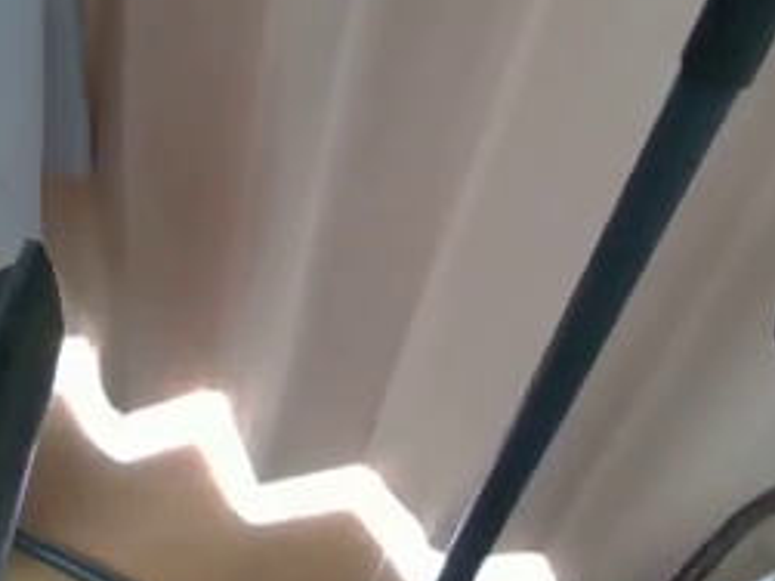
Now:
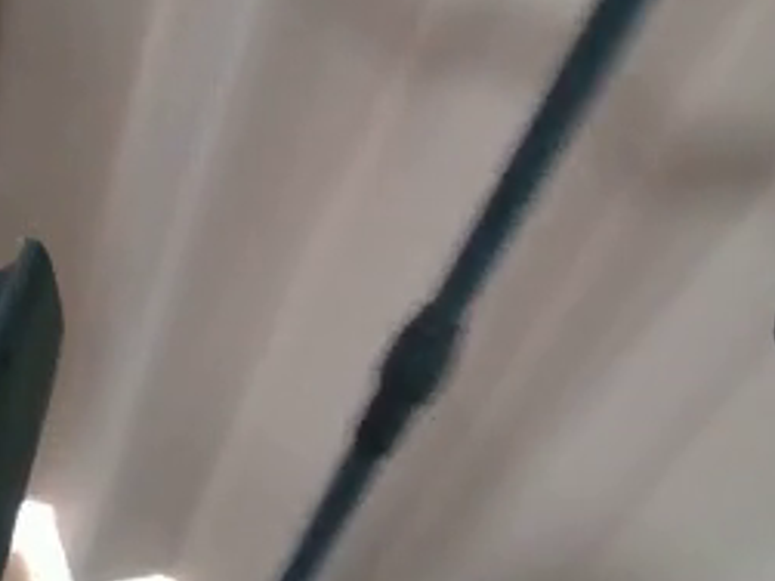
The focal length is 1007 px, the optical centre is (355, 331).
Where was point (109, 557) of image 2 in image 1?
[293, 448]
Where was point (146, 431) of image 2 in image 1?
[334, 266]
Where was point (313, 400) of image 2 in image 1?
[539, 192]
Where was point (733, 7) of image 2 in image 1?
out of view
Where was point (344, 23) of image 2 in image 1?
out of view
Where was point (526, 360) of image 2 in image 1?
out of view
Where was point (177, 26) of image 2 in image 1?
out of view
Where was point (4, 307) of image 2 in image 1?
on the gripper
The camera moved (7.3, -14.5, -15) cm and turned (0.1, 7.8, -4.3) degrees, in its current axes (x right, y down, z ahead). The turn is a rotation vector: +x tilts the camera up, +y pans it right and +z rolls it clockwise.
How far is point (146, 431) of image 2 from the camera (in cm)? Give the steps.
Match in image 1: (334, 266)
Lens distortion: small
With the camera's turn undone = (334, 266) rotated by (-0.1, -7.8, 4.3) degrees = (201, 260)
Shift in y = 260 - 431 = -171 px
Pixels from centre = 260 - 331 = -71 px
Depth = (focal length * move down - pixels from centre * move ahead) / shift = (1007 * (-14.5) - (-71) * (-15)) / (-171) = (-14601.5 - 1065) / (-171) = -15666.5 / (-171) = 91.6 cm
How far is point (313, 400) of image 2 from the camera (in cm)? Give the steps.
Match in image 1: (539, 192)
Lens distortion: small
With the camera's turn undone = (539, 192) rotated by (-0.1, -7.8, 4.3) degrees = (410, 205)
Shift in y = 205 - 400 = -195 px
Pixels from centre = 205 - 331 = -126 px
Depth = (focal length * move down - pixels from centre * move ahead) / shift = (1007 * (-14.5) - (-126) * (-15)) / (-195) = (-14601.5 - 1890) / (-195) = -16491.5 / (-195) = 84.6 cm
